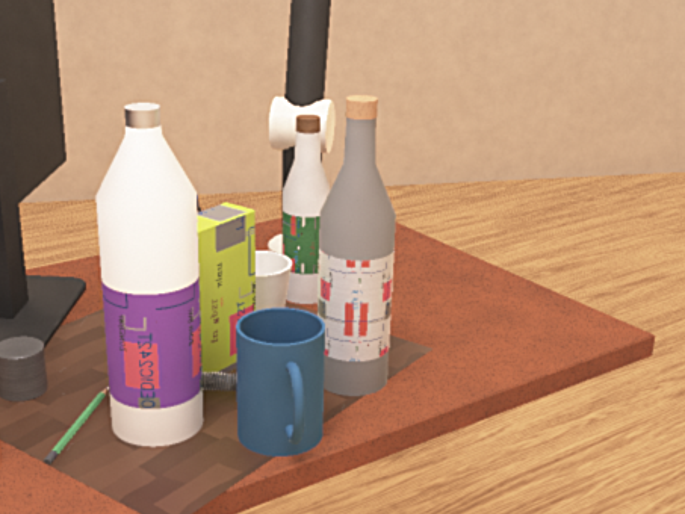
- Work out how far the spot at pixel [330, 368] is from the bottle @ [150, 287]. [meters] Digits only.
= 0.24
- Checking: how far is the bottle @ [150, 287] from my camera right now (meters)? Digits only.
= 0.85
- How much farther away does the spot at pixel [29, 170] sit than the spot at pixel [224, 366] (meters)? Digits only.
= 0.21
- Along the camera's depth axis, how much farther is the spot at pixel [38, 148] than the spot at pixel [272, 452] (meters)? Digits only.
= 0.39
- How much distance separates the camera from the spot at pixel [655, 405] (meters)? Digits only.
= 2.55
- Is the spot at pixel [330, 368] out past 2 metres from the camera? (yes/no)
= no
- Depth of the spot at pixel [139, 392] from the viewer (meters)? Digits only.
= 0.89
